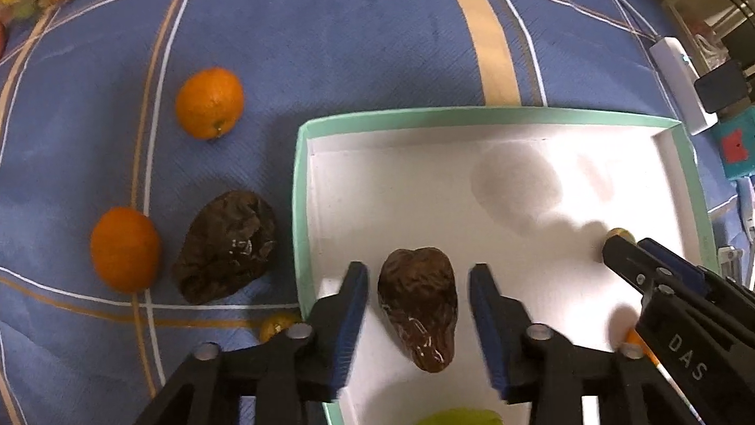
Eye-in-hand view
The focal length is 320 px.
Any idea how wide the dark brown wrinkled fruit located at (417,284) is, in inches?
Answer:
The width across the dark brown wrinkled fruit located at (417,284) works out to 1.1 inches.
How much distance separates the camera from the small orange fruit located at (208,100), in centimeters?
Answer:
The small orange fruit located at (208,100) appears at a camera distance of 11.5 centimeters.
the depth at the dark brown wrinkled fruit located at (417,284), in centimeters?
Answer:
The dark brown wrinkled fruit located at (417,284) lies at roughly 10.9 centimeters from the camera.
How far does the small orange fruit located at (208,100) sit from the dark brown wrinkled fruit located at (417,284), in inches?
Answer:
Measured in 3D, the distance from the dark brown wrinkled fruit located at (417,284) to the small orange fruit located at (208,100) is 4.5 inches.
